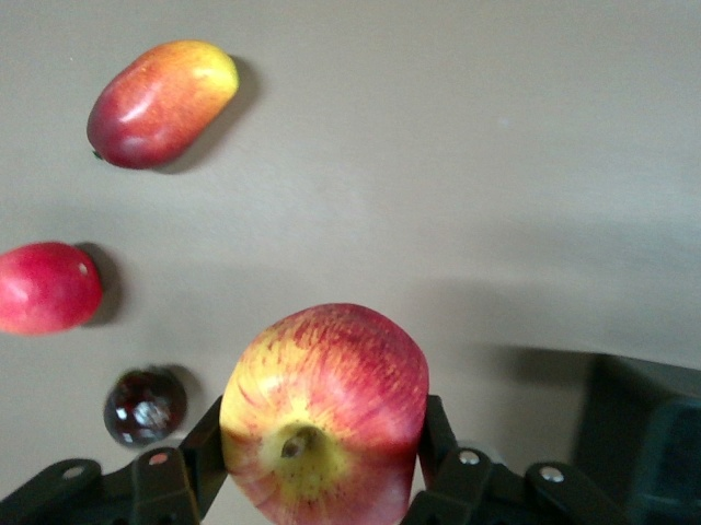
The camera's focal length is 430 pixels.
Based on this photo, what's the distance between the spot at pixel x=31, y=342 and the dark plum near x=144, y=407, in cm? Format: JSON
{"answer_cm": 15.8}
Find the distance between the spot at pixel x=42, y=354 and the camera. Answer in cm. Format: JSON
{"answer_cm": 38.8}
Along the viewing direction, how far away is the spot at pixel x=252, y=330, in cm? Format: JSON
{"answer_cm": 35.1}
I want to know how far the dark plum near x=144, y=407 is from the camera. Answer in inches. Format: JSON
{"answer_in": 12.6}
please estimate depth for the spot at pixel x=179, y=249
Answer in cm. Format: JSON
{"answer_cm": 35.3}
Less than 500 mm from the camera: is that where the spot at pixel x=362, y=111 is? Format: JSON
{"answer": true}
